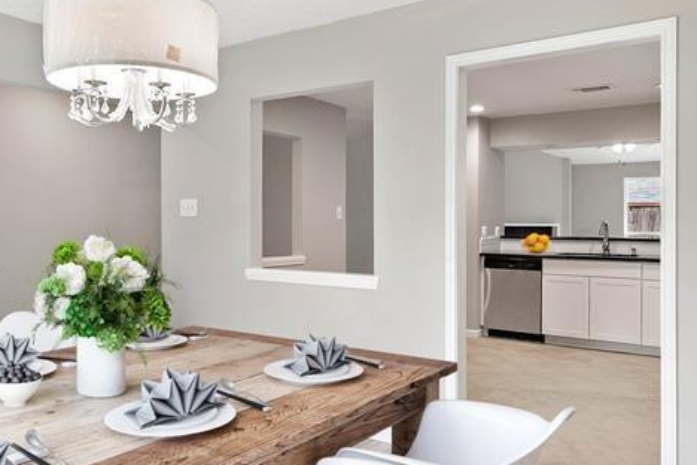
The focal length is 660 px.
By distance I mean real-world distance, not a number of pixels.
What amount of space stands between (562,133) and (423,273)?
14.5 ft

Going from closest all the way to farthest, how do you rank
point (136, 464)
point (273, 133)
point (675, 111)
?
point (136, 464) < point (675, 111) < point (273, 133)

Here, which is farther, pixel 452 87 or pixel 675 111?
pixel 452 87

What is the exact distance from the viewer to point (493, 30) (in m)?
3.52

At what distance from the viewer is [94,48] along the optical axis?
1.97 meters

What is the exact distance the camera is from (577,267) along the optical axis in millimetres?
6893

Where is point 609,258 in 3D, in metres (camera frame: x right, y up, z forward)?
(2.51, -0.25, 6.75)

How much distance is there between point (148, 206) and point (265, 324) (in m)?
2.13

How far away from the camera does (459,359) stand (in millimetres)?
3697

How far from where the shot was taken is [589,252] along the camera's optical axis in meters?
7.82

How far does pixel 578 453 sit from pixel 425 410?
190cm

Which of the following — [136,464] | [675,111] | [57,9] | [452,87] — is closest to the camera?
[136,464]

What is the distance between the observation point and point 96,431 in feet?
5.24

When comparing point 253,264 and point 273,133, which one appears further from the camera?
point 273,133

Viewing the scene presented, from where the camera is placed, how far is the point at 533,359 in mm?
6314

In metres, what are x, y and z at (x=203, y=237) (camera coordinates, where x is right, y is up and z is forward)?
(-1.06, -0.04, 4.70)

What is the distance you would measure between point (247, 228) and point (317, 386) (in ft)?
8.21

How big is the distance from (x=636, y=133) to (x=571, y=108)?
0.69 m

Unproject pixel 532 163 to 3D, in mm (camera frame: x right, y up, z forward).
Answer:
(2205, 857, 8348)

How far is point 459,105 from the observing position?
3.69m

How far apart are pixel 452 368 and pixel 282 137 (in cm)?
493

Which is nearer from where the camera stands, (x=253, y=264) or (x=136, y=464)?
(x=136, y=464)

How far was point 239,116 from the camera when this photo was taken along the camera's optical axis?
4501 millimetres
